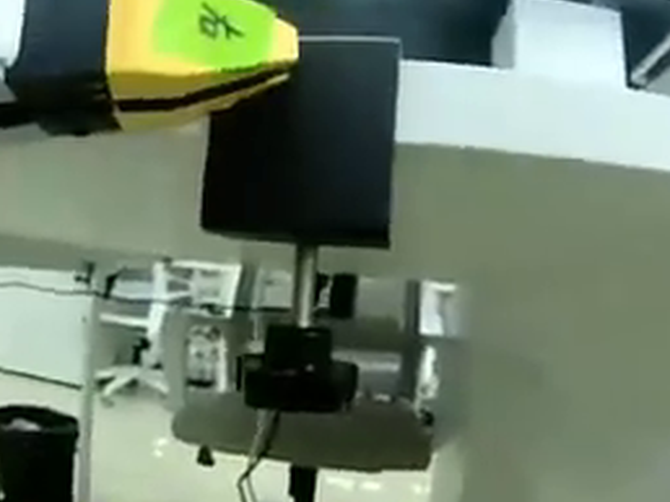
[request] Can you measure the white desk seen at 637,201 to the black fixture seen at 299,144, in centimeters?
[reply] Approx. 12.1 centimeters
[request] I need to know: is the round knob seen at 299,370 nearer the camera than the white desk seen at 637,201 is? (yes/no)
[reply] Yes
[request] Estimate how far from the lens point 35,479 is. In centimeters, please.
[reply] Approx. 109.1 centimeters
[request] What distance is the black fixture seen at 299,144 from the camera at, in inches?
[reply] Approx. 5.4 inches
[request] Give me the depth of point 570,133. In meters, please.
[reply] Approx. 0.138 meters
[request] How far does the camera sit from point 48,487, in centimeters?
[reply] Approx. 111.2 centimeters
